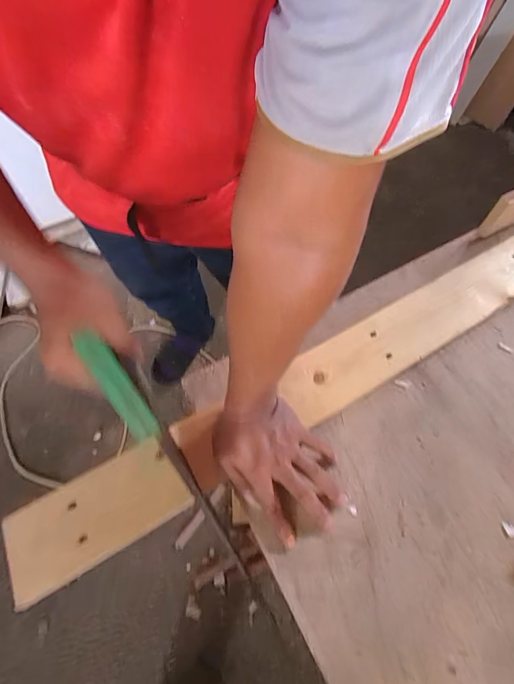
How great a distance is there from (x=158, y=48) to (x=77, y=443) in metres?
1.272

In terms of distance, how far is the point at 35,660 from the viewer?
1.030m

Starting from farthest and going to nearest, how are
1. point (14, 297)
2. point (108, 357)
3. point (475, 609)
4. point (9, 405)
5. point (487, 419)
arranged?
point (14, 297) → point (9, 405) → point (487, 419) → point (475, 609) → point (108, 357)

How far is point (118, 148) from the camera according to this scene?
31.3cm

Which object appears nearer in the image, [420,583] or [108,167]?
[108,167]

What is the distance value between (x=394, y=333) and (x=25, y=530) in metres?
0.513

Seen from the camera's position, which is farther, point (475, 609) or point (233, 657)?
point (233, 657)

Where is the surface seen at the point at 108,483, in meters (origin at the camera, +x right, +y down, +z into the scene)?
(-0.172, 0.162, 0.464)

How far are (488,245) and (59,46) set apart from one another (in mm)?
665

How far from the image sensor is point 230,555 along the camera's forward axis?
1.129 meters

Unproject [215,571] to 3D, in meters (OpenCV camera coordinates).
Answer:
(-0.110, 0.634, 1.114)

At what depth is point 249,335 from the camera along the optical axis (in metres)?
0.330

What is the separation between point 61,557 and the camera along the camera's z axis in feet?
1.416

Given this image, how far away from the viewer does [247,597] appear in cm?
108.2

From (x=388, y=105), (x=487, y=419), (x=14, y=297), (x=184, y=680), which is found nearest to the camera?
(x=388, y=105)

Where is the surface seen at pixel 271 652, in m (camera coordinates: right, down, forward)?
(0.043, 0.791, 1.035)

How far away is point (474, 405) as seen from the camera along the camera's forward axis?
0.503 m

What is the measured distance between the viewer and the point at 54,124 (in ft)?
0.972

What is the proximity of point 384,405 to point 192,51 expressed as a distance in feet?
1.481

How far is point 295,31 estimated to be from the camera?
0.540 ft

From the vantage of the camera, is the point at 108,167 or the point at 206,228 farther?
the point at 206,228

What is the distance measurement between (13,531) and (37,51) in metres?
0.462

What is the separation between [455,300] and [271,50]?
49.4 cm
